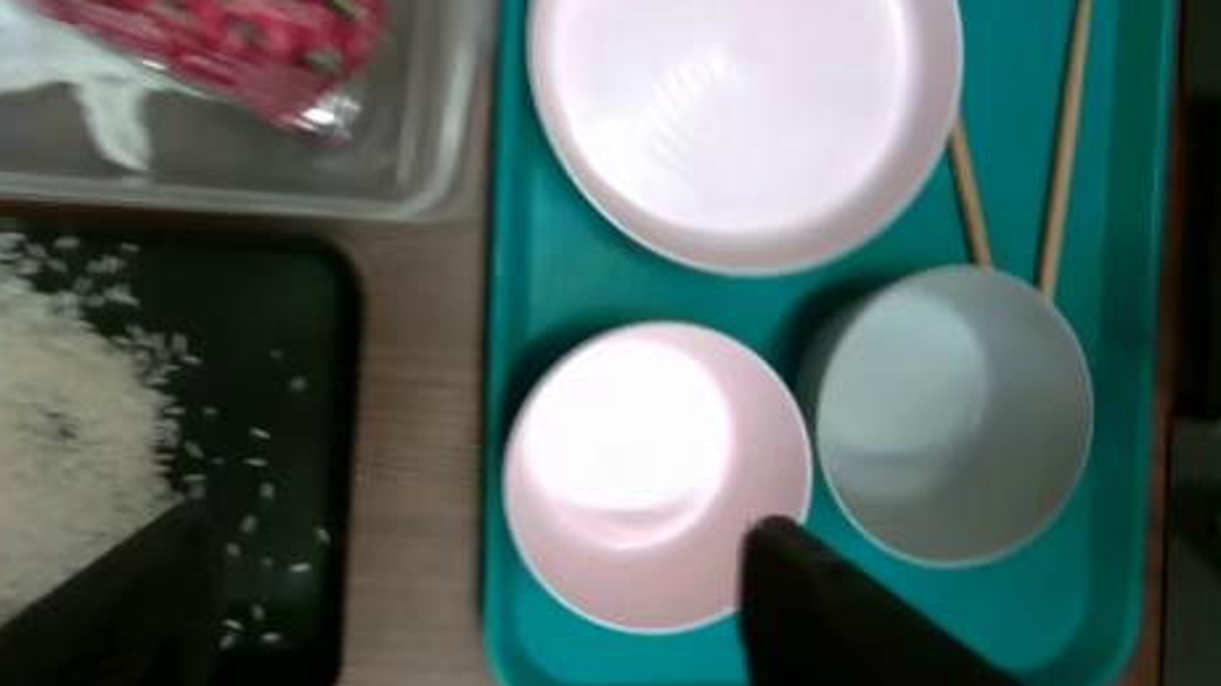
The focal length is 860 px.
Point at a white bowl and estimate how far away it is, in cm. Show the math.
Position in the image: (750, 46)
Edge pixels: (528, 47), (960, 47)
Size in the image = 960 - 528 = 432 px
True size ~ 18.8 cm
Distance from the camera = focal length * true size / size in the image = 860 * 18.8 / 432 = 37.4 cm
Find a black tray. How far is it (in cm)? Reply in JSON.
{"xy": [255, 295], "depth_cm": 35.3}
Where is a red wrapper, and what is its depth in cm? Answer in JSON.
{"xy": [255, 33], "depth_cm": 31.3}
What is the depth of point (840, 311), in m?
0.38
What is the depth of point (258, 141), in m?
0.35
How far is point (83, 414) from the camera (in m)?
0.34
